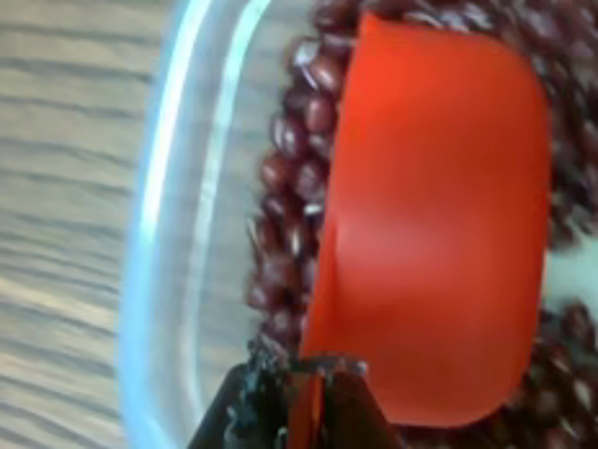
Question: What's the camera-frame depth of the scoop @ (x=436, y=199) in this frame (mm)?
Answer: 121

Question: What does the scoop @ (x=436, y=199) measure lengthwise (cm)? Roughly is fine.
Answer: 6

